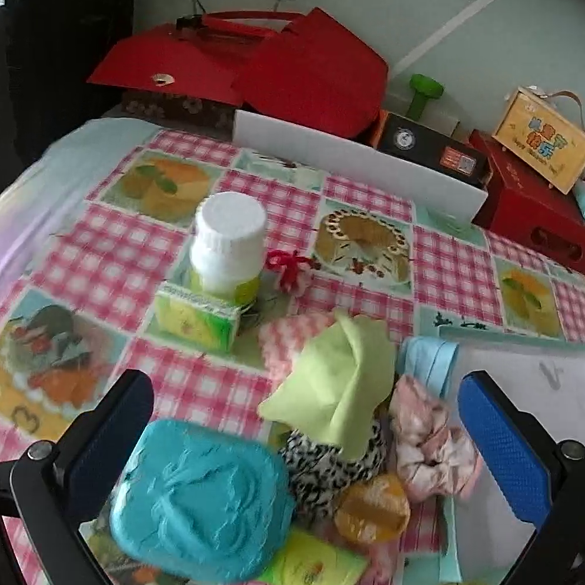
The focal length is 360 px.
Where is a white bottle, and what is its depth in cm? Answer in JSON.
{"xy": [229, 242], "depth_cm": 23.6}
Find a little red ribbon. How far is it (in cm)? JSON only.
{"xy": [287, 266], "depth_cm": 33.1}
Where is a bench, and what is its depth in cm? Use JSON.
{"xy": [99, 253], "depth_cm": 30.9}
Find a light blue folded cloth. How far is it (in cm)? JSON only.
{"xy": [429, 360], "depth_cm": 25.5}
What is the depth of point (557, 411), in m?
0.304
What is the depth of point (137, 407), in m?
0.090
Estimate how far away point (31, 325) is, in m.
0.241
